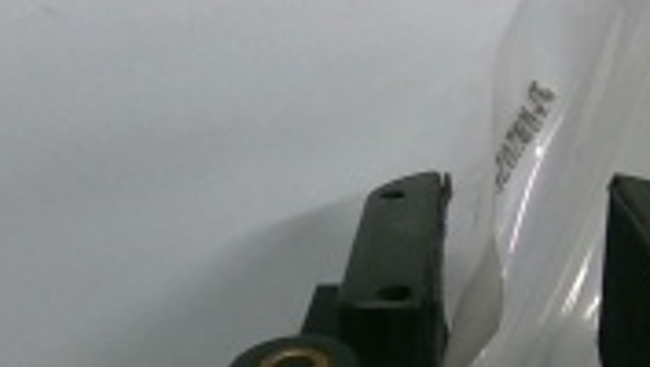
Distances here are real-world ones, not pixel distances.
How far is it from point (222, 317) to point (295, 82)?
0.130ft

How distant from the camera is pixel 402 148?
122 millimetres

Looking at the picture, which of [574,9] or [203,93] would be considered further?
[574,9]

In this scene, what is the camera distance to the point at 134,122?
0.111 metres

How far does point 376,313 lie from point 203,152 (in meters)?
0.045

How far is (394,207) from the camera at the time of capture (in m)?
0.094

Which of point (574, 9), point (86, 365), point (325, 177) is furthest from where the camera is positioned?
point (574, 9)

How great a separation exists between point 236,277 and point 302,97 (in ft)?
0.104

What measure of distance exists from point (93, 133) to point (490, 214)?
0.054 meters

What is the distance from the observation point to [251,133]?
4.56 inches

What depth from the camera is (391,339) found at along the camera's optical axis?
0.075 m

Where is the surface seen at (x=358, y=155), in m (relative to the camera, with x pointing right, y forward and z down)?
(0.005, 0.119, -0.004)

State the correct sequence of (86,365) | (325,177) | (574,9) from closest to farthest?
(86,365) → (325,177) → (574,9)

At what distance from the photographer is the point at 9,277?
0.315ft

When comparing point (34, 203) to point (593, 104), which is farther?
point (593, 104)

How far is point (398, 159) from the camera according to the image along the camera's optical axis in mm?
120

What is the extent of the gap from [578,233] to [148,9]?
0.227 feet

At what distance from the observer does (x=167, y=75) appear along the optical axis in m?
0.117

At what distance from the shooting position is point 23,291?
95 mm

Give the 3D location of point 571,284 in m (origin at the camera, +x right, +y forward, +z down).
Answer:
(0.035, 0.108, 0.014)

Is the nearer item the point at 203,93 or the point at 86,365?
the point at 86,365

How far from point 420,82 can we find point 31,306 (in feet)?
0.218

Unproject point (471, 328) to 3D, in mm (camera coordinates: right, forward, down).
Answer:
(20, 104, 19)
